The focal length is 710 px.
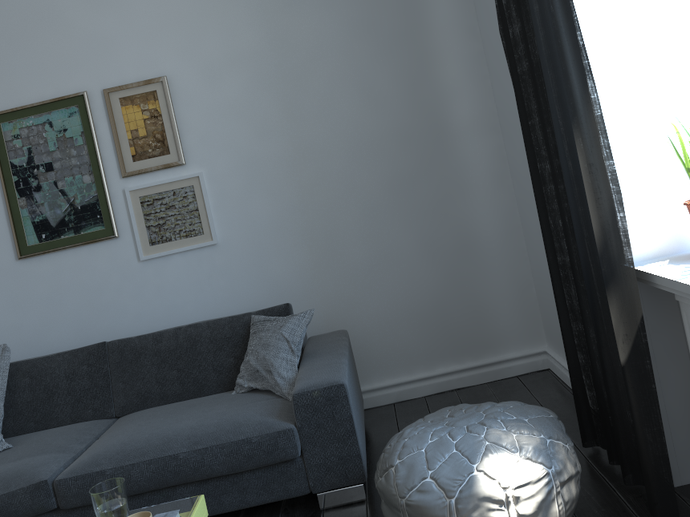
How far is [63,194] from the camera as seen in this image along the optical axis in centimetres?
391

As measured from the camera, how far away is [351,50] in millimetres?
3809

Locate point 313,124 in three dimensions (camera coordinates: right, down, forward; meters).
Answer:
(-0.18, -0.74, 3.85)

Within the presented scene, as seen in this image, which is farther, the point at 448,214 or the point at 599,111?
the point at 448,214

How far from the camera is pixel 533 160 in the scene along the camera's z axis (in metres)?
2.69

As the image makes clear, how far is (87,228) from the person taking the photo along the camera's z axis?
392 cm

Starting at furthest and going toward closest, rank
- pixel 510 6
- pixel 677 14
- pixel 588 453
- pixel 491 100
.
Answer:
pixel 491 100
pixel 588 453
pixel 510 6
pixel 677 14

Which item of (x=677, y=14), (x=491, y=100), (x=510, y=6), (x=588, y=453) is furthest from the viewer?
(x=491, y=100)

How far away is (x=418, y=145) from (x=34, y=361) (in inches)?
89.6

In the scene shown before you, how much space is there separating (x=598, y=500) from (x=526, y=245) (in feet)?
5.54

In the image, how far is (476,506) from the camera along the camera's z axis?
7.06 feet

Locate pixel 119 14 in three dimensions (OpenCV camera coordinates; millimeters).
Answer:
(-1237, -1342, 3799)

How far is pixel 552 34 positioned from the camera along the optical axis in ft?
7.35

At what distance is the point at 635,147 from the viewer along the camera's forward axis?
91.5 inches

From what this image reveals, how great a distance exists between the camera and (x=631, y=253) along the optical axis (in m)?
2.13

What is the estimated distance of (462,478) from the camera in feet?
7.16

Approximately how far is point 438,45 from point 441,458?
2371mm

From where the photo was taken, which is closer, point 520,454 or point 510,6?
point 520,454

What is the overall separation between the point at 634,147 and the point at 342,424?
58.9 inches

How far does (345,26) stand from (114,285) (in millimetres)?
1915

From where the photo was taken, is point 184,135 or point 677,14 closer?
point 677,14

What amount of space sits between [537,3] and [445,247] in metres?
1.83

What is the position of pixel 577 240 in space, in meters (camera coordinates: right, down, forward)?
(0.79, -0.06, 2.39)
